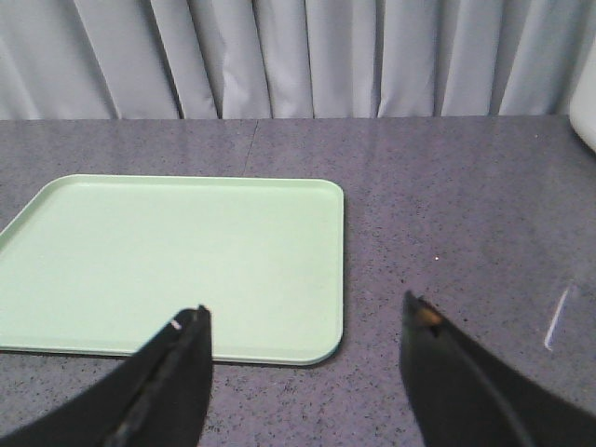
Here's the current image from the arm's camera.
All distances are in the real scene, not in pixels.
1. Compute the norm of the vector from pixel (73, 157) to pixel (234, 286). Reply in plain English.
My estimate is 377 millimeters.
2. Which is at a greater distance from the camera, pixel (556, 202) or pixel (510, 275)? Reply in plain English.
Pixel (556, 202) lies farther out.
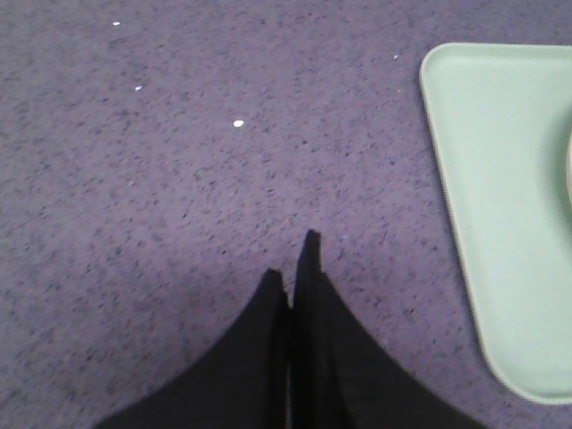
3. Compute the norm of the vector from pixel (488, 350) to pixel (193, 403). Reply in plain English.
My estimate is 264 millimeters.
4. Which is at a greater distance from the camera, pixel (69, 101) or pixel (438, 405)? Reply in plain English.
Pixel (69, 101) lies farther out.
